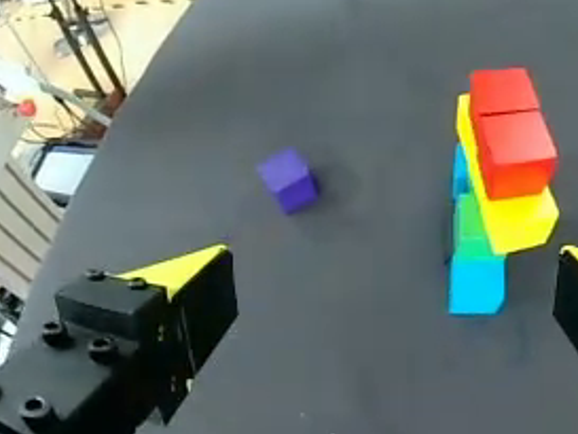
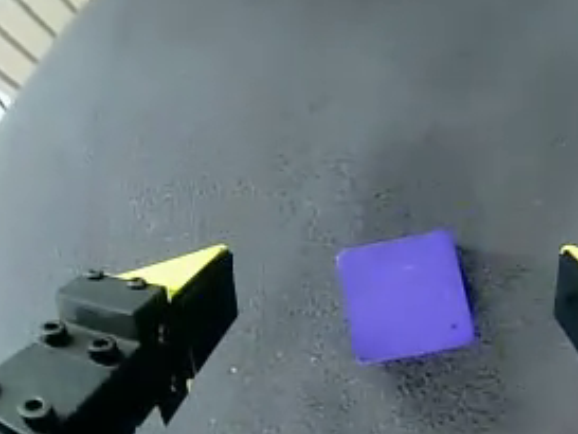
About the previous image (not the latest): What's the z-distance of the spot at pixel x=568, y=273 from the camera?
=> 3.5 in.
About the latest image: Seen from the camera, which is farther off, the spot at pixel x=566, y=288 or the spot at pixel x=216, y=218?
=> The spot at pixel x=216, y=218.
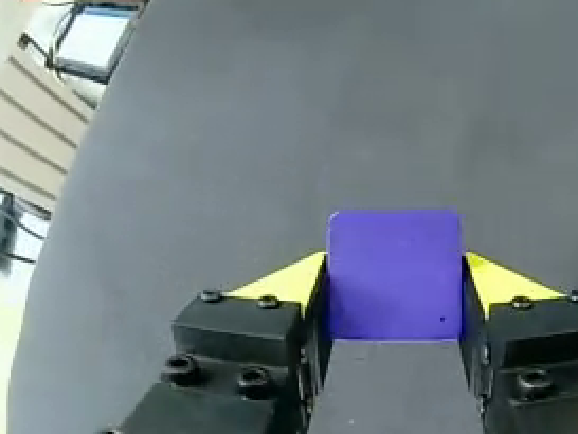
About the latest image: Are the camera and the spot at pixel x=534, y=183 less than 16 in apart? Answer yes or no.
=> Yes.
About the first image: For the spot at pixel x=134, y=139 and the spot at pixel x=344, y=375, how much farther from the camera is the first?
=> 6.2 in.
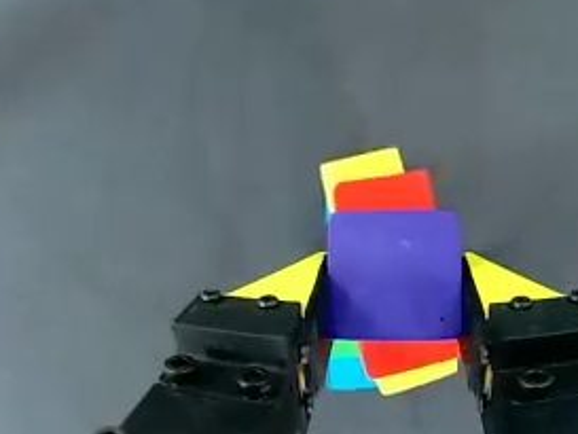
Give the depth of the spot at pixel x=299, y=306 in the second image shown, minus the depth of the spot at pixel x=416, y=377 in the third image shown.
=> -1.5 in.
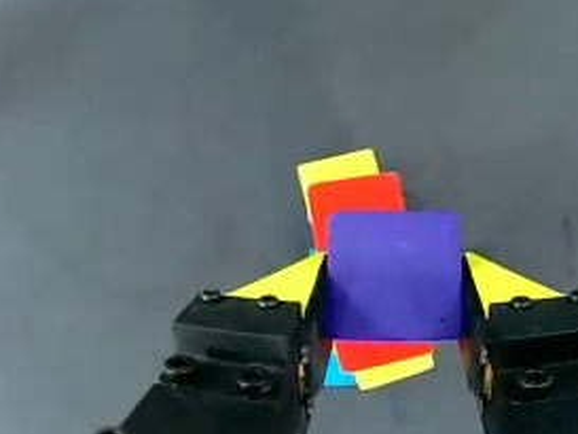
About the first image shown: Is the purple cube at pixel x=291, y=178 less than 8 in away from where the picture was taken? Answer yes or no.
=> No.
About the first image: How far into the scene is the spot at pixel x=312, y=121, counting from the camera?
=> 14.9 in.
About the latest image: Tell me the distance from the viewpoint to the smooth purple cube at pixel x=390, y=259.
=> 3.8 in.
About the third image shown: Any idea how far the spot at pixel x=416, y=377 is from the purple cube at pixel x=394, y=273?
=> 4.5 in.
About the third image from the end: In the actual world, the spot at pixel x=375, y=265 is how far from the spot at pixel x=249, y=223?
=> 5.3 in.
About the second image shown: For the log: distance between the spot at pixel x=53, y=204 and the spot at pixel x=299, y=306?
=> 4.8 in.
